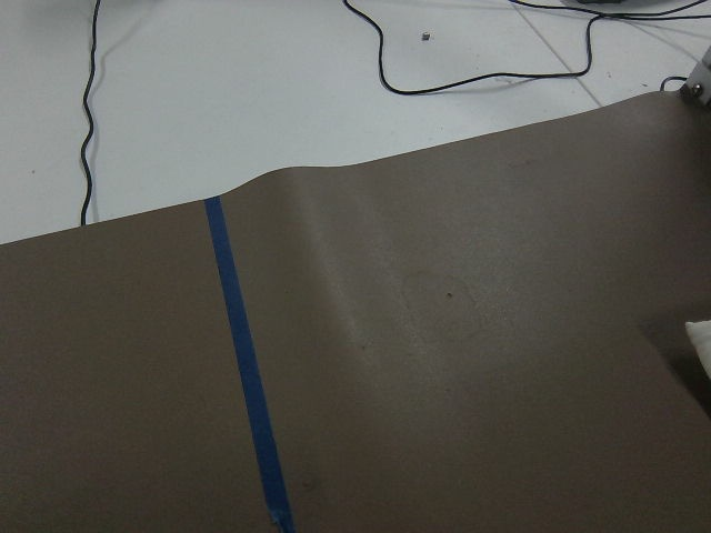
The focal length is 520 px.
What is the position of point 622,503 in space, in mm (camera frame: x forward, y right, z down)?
(241, 125, 110)

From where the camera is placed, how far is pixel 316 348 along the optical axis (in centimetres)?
28.4

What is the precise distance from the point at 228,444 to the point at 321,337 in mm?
73

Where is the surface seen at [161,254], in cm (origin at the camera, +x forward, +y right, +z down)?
(31.7, -11.9, -0.9)

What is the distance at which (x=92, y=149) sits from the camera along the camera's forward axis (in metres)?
0.514

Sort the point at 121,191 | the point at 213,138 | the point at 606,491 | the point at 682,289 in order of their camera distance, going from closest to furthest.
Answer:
the point at 606,491 → the point at 682,289 → the point at 121,191 → the point at 213,138

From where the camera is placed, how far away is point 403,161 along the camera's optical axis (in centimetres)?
36.0

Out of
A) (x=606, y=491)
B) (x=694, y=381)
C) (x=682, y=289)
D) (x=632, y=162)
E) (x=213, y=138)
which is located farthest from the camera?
(x=213, y=138)

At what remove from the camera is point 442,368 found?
0.912 ft

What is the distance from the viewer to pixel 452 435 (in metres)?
0.258

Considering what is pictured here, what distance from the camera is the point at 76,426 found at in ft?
0.853

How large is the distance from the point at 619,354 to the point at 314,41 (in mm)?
497

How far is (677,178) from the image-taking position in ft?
1.161

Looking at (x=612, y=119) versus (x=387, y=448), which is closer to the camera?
(x=387, y=448)

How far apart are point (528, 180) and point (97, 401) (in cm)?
29.5

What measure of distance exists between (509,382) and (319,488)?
0.112 metres

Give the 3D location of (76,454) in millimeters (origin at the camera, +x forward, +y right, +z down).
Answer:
(253, -137, 91)

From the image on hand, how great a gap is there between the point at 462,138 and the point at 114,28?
17.43 inches

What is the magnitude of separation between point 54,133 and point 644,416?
0.566m

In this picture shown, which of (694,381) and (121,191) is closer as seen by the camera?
(694,381)

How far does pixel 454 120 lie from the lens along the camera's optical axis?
1.779ft

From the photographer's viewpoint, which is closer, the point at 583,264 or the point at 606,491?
the point at 606,491

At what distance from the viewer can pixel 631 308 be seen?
0.299 meters
